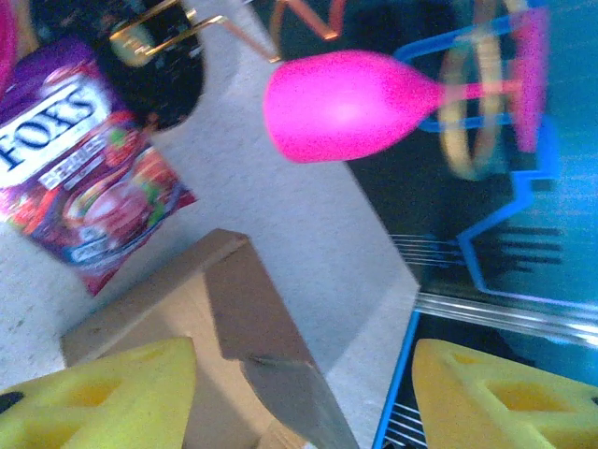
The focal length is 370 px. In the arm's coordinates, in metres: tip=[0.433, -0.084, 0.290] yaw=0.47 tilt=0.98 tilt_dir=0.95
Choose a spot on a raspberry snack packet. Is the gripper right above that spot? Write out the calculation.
Raspberry snack packet: at (88, 189)
Going straight down, the gripper lands at: (3, 252)
Error right in the picture ≈ 0.045 m
Error up in the picture ≈ 0.047 m
Picture right, in the arm's axes = (cos(yaw), sin(yaw)) = (cos(0.47), sin(0.47)) = (0.892, 0.453)
Picture up, in the arm's axes = (-sin(yaw), cos(yaw)) = (-0.453, 0.892)
Move = error right × picture right + error up × picture up = 0.045 × (0.892, 0.453) + 0.047 × (-0.453, 0.892) = (0.019, 0.062) m
Goal = tip + move = (0.433, -0.084) + (0.019, 0.062) = (0.452, -0.022) m
Length of the move = √(0.019² + 0.062²) = 0.065 m
Lined up (within 0.02 m)? 0.065 ≥ 0.02, so no
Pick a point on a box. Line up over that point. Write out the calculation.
Box: at (215, 296)
Going straight down, the gripper lands at: (3, 252)
Error right in the picture ≈ 0.147 m
Error up in the picture ≈ -0.055 m
Picture right, in the arm's axes = (cos(yaw), sin(yaw)) = (cos(0.47), sin(0.47)) = (0.892, 0.453)
Picture up, in the arm's axes = (-sin(yaw), cos(yaw)) = (-0.453, 0.892)
Move = error right × picture right + error up × picture up = 0.147 × (0.892, 0.453) + (-0.055) × (-0.453, 0.892) = (0.156, 0.018) m
Goal = tip + move = (0.433, -0.084) + (0.156, 0.018) = (0.589, -0.066) m
Length of the move = √(0.156² + 0.018²) = 0.157 m
Lined up to begin with (within 0.02 m)? 0.157 ≥ 0.02, so no
